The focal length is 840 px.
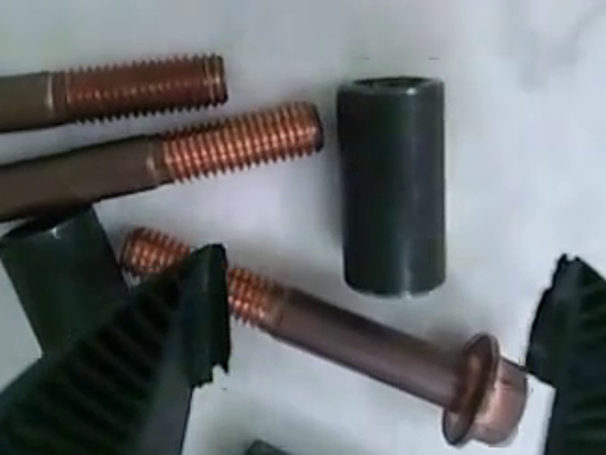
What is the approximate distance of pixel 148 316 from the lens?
11.5 centimetres

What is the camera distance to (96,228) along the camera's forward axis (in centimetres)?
14.4

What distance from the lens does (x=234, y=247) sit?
155mm

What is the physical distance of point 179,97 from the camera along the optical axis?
13.9 cm

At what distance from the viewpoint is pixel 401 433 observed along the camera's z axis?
16.4cm

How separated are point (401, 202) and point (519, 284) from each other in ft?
0.112

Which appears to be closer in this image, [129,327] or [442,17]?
[129,327]

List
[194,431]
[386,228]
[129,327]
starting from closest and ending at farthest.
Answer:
[129,327], [386,228], [194,431]

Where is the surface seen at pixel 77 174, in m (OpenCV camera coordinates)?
(-0.038, -0.009, 0.141)

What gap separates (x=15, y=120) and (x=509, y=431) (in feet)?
0.327

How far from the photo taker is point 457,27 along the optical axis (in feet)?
0.471

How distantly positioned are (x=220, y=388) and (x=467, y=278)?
0.051 m

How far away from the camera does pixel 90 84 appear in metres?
0.139

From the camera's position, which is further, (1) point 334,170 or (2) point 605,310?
(1) point 334,170

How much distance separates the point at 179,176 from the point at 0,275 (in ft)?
0.139

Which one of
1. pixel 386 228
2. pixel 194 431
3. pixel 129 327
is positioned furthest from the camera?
pixel 194 431

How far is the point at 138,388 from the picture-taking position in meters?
0.103

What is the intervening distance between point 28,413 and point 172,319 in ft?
0.079

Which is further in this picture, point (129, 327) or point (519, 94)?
point (519, 94)

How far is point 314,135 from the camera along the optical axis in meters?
0.143

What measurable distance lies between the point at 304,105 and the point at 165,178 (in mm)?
27

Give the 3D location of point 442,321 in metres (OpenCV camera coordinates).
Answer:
(0.026, 0.017, 0.158)

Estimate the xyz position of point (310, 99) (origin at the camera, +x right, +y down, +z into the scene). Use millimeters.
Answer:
(1, -23, 147)
